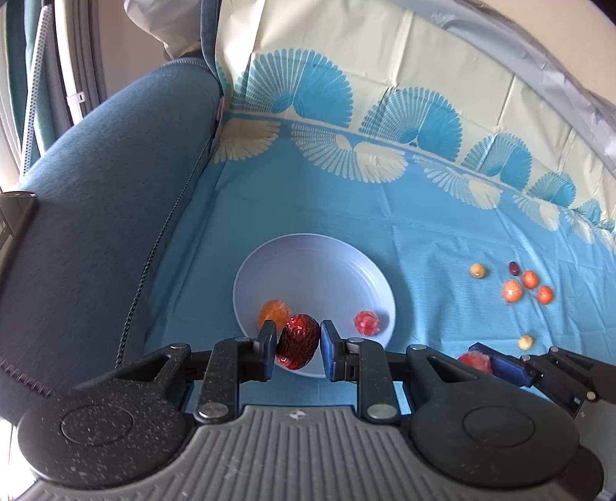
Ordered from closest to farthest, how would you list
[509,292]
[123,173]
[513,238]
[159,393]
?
[159,393] → [123,173] → [509,292] → [513,238]

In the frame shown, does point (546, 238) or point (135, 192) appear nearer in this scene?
point (135, 192)

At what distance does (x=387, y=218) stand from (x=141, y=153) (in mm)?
400

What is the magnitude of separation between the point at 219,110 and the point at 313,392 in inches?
21.09

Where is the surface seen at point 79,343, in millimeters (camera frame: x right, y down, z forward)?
(-178, 69, 173)

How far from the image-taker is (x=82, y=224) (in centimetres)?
20.3

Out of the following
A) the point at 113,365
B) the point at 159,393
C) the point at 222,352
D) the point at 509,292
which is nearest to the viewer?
the point at 159,393

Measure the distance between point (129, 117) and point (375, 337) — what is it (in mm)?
423

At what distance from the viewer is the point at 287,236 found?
38.4cm

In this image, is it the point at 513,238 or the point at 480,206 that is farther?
the point at 480,206

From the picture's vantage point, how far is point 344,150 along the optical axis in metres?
0.592

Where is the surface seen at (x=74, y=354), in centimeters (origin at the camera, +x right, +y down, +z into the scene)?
(-17.8, 7.6, 16.4)

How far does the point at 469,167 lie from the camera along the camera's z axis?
0.646 m

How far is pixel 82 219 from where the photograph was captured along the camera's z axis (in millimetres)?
205

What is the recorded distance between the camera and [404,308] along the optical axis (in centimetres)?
37.0

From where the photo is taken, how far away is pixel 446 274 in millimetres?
424

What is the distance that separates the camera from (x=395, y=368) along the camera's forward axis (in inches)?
3.65

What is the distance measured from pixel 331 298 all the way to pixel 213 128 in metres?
0.405

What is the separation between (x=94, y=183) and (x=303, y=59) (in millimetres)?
474

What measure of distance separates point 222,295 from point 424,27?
660 mm

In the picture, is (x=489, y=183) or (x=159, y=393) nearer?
(x=159, y=393)

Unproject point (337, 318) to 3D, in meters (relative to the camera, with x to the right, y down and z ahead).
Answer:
(0.046, 0.073, 0.341)

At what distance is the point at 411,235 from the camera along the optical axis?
1.534ft
